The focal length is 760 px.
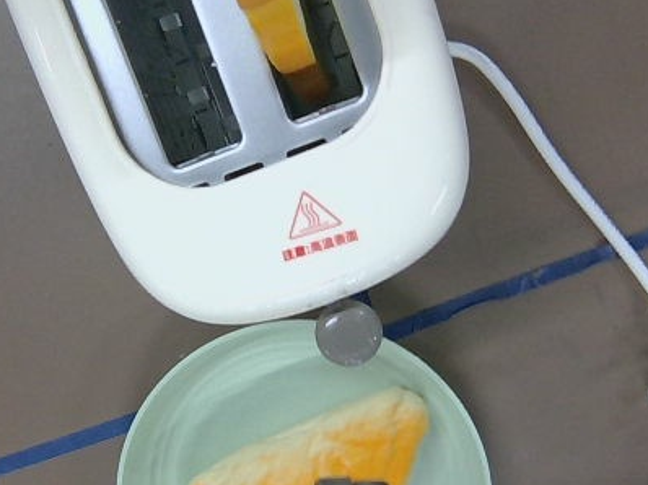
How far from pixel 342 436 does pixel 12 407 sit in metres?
0.189

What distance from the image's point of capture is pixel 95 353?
41.4 centimetres

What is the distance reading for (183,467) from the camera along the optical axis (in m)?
0.416

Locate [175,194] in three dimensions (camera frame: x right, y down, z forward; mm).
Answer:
(-48, -16, 245)

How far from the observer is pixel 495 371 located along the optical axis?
0.413 m

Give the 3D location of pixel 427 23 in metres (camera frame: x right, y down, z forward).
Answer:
(0.032, -0.069, 0.240)

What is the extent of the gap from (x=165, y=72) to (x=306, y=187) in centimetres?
7.0

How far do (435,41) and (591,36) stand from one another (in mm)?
185

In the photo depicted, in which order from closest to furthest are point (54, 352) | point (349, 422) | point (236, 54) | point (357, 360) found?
point (236, 54), point (357, 360), point (349, 422), point (54, 352)

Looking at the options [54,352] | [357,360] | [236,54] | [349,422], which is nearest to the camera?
[236,54]

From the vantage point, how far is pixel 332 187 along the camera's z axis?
9.57 inches

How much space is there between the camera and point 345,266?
246mm

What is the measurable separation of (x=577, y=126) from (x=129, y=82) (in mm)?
246

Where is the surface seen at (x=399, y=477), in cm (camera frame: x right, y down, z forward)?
(3.8, 12.0, 38.5)

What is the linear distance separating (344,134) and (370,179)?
17 mm

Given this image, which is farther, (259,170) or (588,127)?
(588,127)

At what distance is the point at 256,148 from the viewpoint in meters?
0.246

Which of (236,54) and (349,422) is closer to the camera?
(236,54)

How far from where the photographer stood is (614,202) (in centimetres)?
40.1

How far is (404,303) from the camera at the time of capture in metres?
0.409

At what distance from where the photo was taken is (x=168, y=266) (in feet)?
0.815

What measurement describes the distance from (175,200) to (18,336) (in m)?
0.218

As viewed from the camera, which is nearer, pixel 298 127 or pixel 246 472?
pixel 298 127
